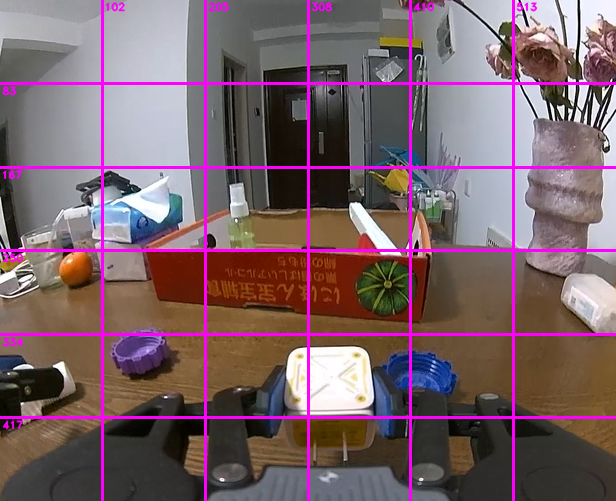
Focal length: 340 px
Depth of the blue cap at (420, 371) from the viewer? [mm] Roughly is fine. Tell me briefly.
Roughly 225 mm from the viewpoint.
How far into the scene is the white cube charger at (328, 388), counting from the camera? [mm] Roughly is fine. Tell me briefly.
I'd say 122 mm.
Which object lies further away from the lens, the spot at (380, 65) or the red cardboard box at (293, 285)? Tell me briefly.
The farther one is the spot at (380, 65).
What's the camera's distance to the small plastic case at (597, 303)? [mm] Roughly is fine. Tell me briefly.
Roughly 256 mm.
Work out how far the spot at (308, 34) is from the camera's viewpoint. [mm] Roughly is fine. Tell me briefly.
3990 mm or so.
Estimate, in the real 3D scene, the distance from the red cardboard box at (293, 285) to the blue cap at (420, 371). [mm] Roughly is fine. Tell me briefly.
My estimate is 160 mm.
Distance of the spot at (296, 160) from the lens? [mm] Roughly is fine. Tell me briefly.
It's roughly 4705 mm from the lens.
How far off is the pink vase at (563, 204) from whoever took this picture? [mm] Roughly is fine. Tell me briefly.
379 mm or so.
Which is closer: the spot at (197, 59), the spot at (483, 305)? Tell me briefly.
Looks like the spot at (483, 305).
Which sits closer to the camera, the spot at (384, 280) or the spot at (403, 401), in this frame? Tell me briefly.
the spot at (403, 401)
